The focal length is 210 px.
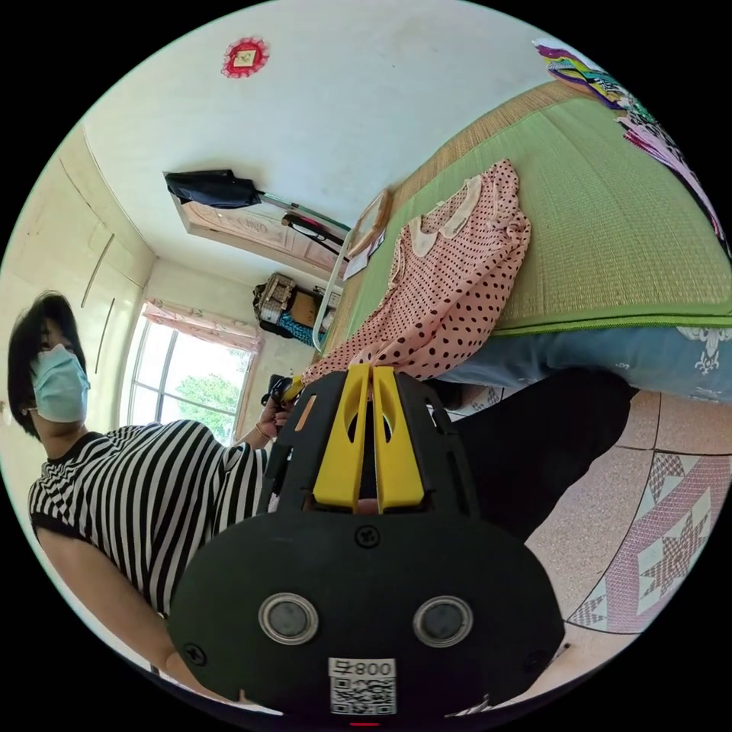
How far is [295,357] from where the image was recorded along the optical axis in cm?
315.1

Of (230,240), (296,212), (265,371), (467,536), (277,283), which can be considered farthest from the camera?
(265,371)

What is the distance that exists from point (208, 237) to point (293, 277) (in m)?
1.16

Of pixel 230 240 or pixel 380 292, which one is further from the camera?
pixel 230 240

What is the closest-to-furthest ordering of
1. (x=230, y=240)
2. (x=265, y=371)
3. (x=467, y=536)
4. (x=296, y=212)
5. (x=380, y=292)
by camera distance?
(x=467, y=536) < (x=380, y=292) < (x=296, y=212) < (x=230, y=240) < (x=265, y=371)

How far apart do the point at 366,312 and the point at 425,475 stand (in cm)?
86.9

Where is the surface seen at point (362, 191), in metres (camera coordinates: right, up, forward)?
(-0.038, 1.162, 1.082)

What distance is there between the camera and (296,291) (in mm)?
2559

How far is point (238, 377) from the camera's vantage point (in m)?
2.85

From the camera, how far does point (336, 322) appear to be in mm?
1207

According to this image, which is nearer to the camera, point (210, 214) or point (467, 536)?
point (467, 536)

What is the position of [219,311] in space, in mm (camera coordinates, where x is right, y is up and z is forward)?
(-2176, 892, 2593)

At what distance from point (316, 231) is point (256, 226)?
73.5cm

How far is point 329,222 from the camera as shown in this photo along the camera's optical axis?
1.41 meters

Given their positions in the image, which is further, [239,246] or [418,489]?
[239,246]

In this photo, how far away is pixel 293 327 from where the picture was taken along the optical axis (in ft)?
8.76

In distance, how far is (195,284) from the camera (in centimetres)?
239.7

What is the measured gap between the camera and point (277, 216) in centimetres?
140.2

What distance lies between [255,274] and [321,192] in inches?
68.50

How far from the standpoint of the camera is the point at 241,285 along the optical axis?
8.781 feet

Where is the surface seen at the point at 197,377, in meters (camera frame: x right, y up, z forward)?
(-2.550, -0.074, 2.592)

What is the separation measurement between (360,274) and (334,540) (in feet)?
4.00

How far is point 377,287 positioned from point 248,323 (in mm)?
2651
